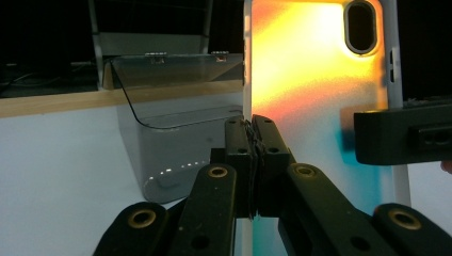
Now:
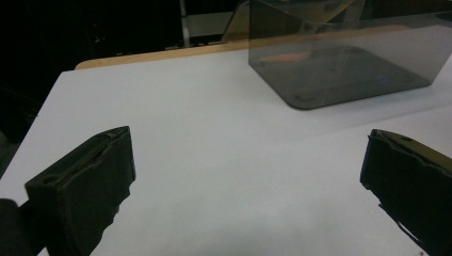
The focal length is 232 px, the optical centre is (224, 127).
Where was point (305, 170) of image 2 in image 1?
out of view
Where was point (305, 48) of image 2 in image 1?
[147, 147]
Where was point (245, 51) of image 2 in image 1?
[124, 108]
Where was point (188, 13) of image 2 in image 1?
[100, 30]
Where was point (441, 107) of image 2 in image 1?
hidden
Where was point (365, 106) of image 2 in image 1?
hidden
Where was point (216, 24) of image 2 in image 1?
[135, 44]
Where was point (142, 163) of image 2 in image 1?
out of view
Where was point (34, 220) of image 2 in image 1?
on the gripper
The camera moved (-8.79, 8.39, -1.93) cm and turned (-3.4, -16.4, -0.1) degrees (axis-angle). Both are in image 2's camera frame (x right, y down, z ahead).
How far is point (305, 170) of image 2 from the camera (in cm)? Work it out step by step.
Match in image 1: out of view, so can't triangulate
Depth ≈ 20.1 cm
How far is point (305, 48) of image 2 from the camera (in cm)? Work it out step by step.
Match in image 1: (147, 147)
Lens distortion: small
Without the rotation = (147, 147) rotated by (3.4, 16.4, 0.1) degrees = (216, 132)
Parallax in x = 216 - 305 = -89 px
Pixels from centre = 216 - 224 = -8 px
Depth = (focal length · move right - pixels from centre · move ahead) / parallax = (232 · (-8.79) - (-8) · (-1.93)) / (-89) = (-2039.28 - 15.44) / (-89) = -2054.72 / (-89) = 23.1 cm
